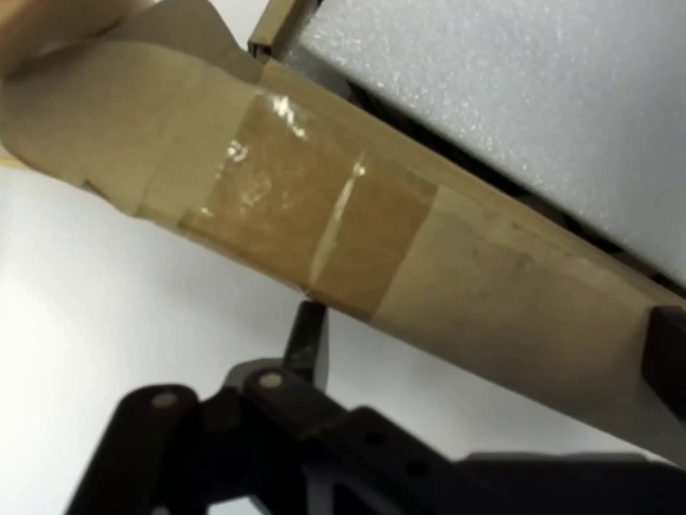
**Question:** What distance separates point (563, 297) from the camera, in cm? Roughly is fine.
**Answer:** 15 cm

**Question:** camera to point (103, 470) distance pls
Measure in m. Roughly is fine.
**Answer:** 0.09 m

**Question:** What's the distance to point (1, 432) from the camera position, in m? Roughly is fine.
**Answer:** 0.27 m

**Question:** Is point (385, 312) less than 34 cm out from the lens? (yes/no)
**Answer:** yes

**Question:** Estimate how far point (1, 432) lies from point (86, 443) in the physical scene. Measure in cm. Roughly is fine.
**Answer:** 3 cm

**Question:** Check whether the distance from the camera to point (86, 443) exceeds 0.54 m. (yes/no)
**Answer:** no

